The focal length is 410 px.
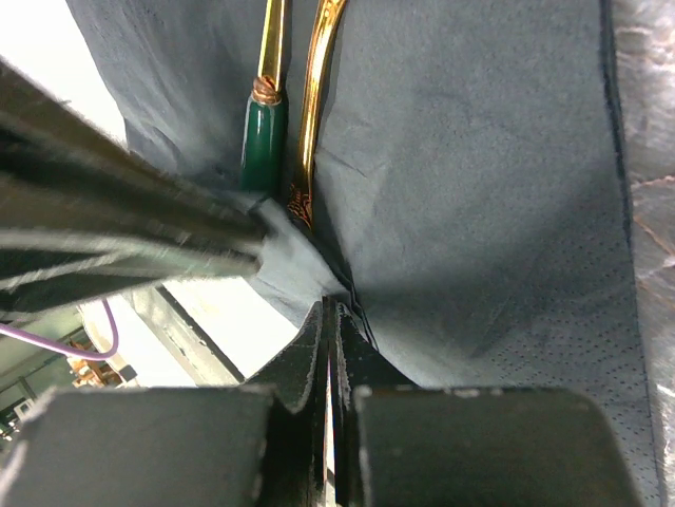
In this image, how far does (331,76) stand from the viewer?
0.329ft

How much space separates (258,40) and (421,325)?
3.67 inches

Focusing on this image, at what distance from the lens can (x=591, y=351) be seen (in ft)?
0.299

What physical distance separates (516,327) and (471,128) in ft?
0.165

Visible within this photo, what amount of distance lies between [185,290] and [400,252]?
217 mm

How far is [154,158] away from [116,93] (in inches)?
1.41

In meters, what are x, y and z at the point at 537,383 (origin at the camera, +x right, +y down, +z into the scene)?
(0.053, 0.034, 0.107)

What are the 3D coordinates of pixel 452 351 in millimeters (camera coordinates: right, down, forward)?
(35, 28, 122)

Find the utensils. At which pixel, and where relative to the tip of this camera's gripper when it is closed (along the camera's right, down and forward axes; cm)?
[316, 95], offset (-0.3, -6.0, -4.7)

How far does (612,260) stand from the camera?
0.078m

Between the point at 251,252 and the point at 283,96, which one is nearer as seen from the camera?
the point at 283,96

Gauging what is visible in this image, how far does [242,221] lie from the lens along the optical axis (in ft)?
0.426

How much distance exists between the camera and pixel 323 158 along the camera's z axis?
4.61 inches

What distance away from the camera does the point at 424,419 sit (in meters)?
0.032

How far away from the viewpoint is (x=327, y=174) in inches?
4.70

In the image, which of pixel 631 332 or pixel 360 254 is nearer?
pixel 631 332

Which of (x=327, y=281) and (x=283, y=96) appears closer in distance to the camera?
(x=283, y=96)

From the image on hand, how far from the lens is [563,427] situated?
0.104 ft
